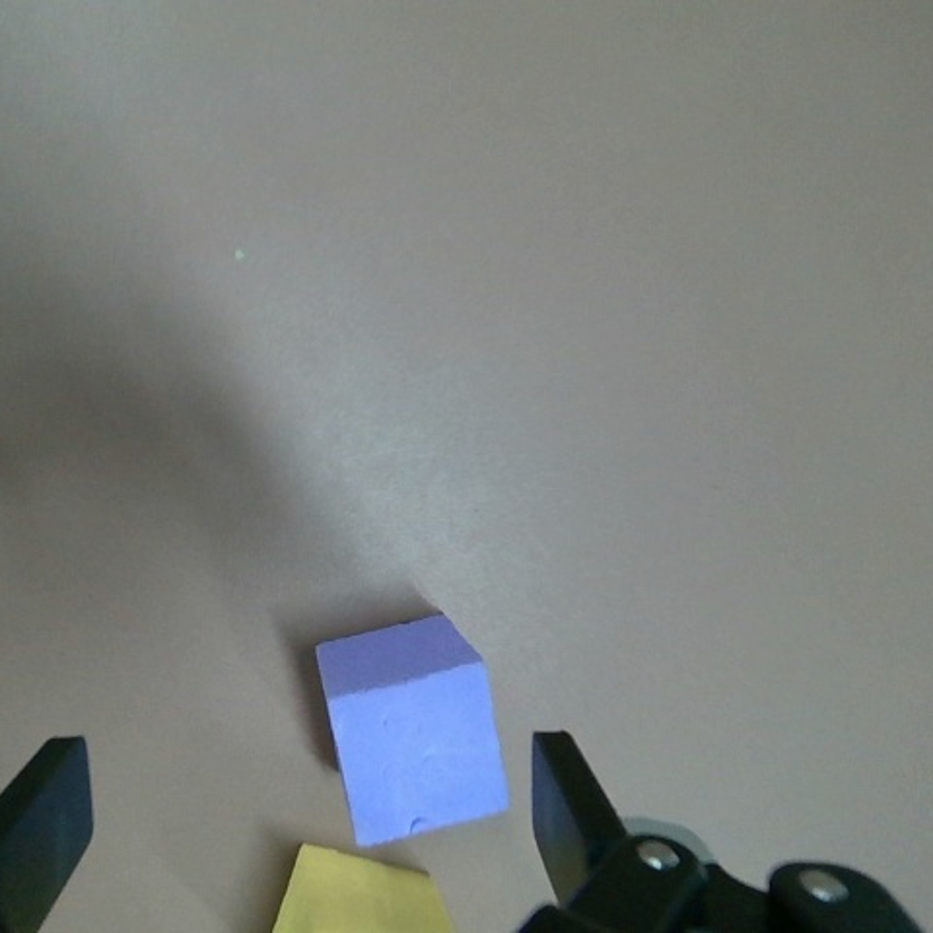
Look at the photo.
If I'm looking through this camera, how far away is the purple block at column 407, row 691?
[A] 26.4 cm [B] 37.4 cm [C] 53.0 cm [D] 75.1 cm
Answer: [A] 26.4 cm
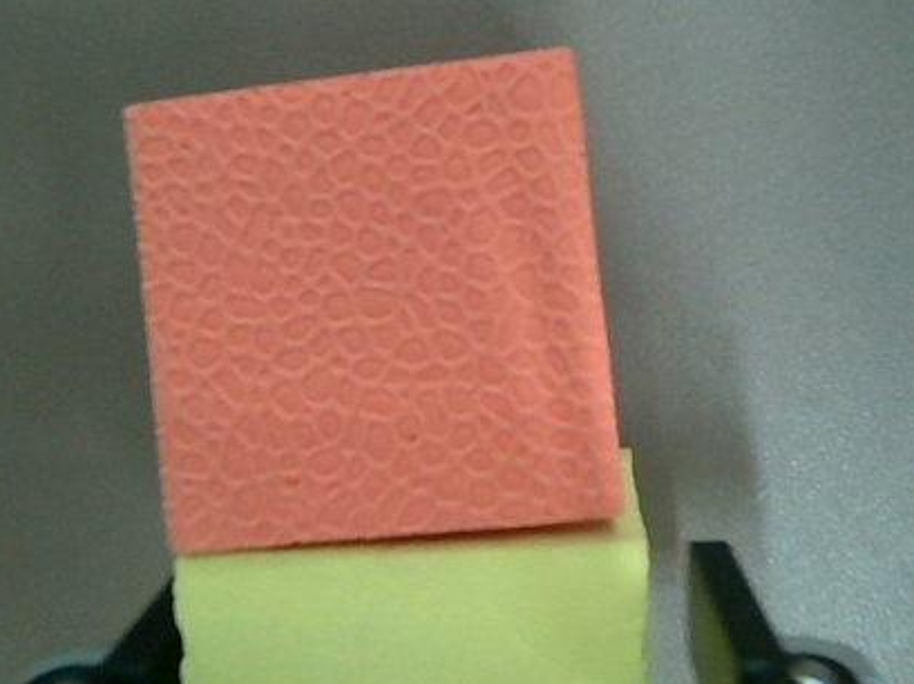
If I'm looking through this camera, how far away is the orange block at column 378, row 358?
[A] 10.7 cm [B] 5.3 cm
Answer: [A] 10.7 cm
